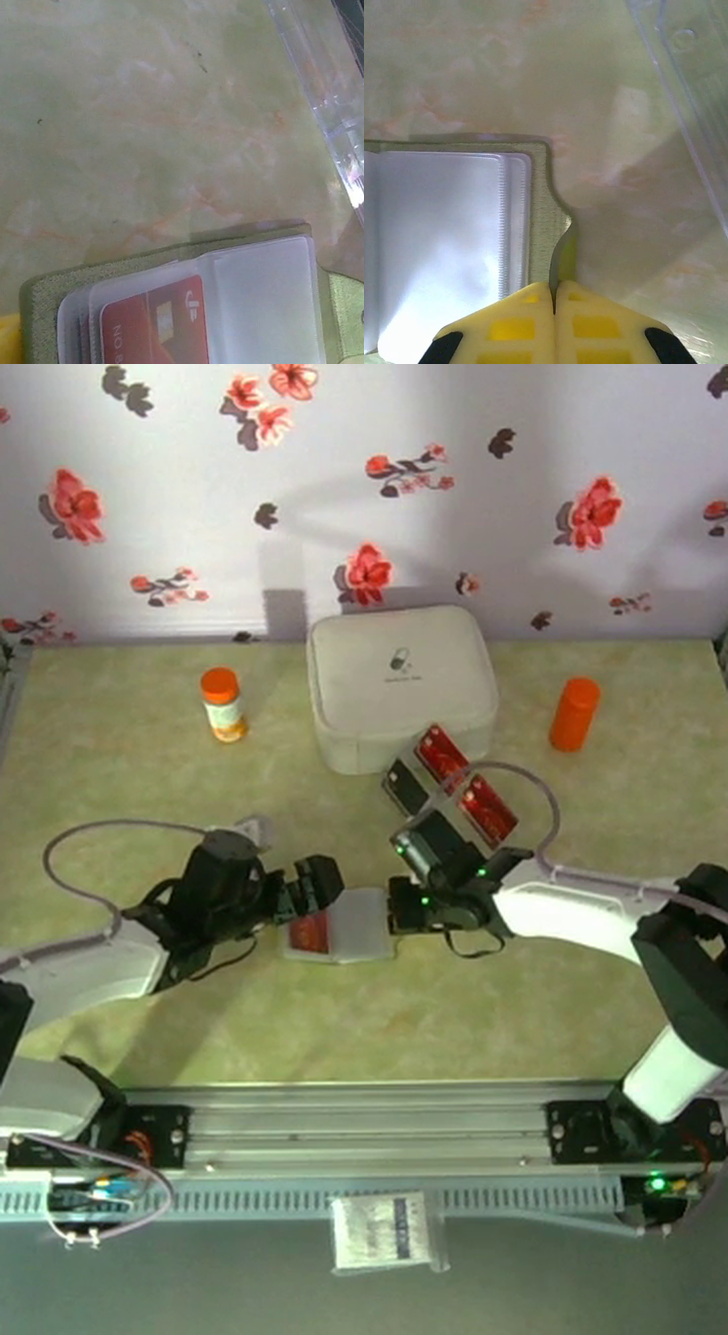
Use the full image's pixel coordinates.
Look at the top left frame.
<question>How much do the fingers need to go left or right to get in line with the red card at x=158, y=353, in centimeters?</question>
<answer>2.4 cm to the left</answer>
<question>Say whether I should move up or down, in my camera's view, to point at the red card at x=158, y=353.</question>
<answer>Down</answer>
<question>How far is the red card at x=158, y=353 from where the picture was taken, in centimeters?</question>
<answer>10.4 cm</answer>
